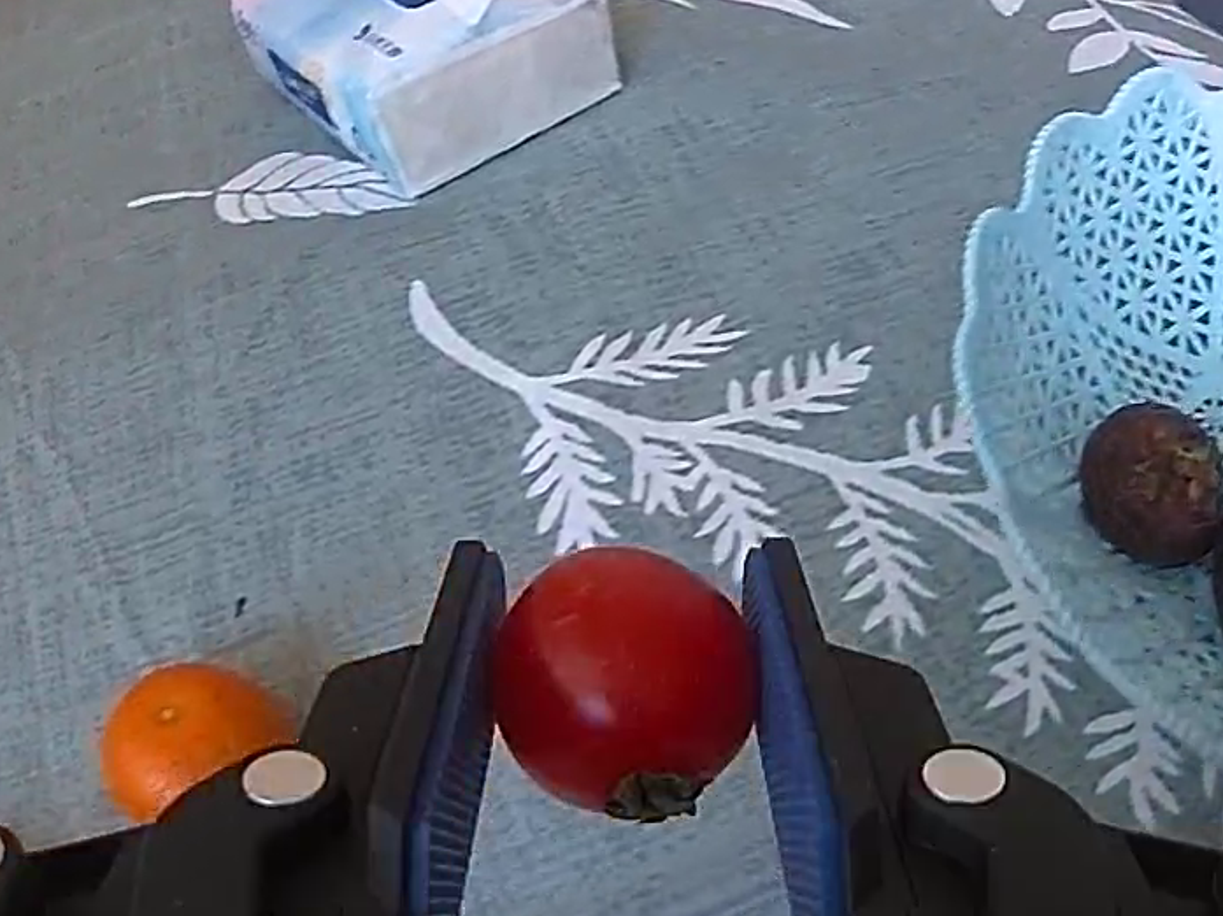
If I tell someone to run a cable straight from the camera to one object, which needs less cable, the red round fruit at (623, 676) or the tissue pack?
The red round fruit.
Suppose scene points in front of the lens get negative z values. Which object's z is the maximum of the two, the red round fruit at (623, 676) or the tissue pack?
The red round fruit.
